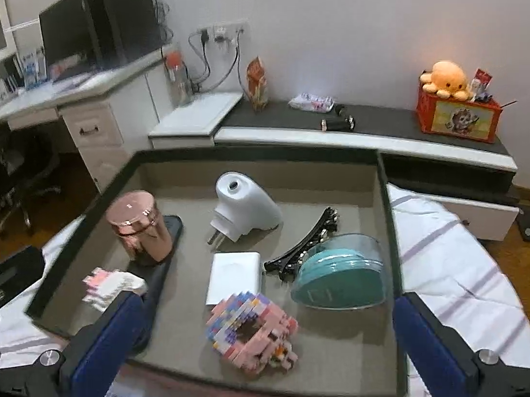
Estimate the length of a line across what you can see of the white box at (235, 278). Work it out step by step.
Actual size: about 4.2 cm
Edge pixels: (209, 278), (261, 278)
Size in the image = 261 - 209 = 52 px
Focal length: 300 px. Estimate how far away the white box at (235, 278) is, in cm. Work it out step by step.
Depth = focal length * actual size / size in the image = 300 * 4.2 / 52 = 24.2 cm
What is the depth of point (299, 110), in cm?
121.2
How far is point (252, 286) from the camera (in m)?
0.221
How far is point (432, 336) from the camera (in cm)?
7.7
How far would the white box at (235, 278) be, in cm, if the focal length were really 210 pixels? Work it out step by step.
Depth = focal length * actual size / size in the image = 210 * 4.2 / 52 = 17.0 cm
